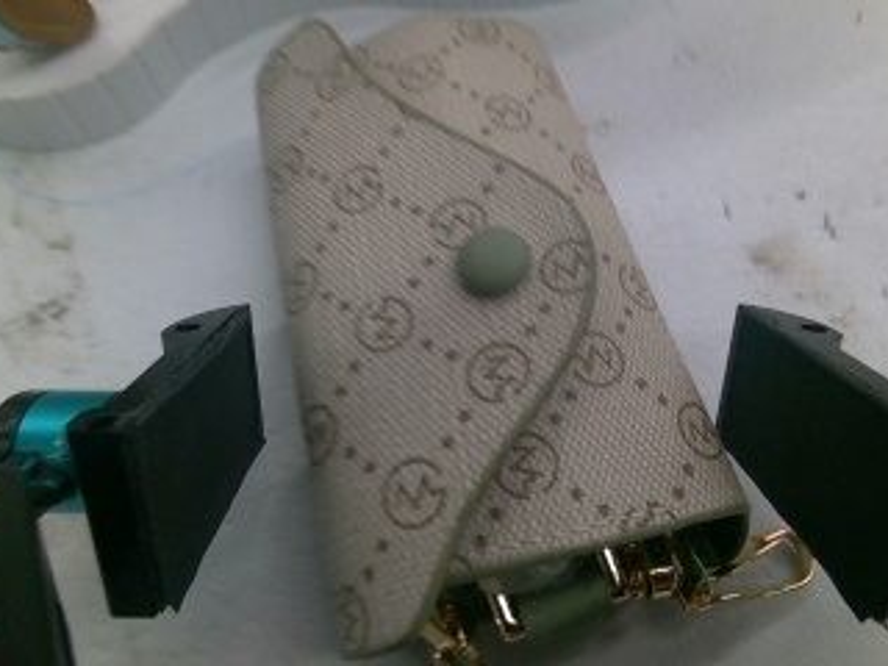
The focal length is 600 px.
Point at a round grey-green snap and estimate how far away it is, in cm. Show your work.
Location: (495, 259)
Edge pixels: (466, 289), (519, 236)
Apparent size = sqrt((519 - 466)**2 + (289 - 236)**2) = 75 px
Physical size ~ 1.0 cm
Depth = focal length * physical size / apparent size = 600 * 1.0 / 75 = 8.0 cm
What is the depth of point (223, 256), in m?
0.126
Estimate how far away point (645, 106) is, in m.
0.140
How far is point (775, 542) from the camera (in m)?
0.095
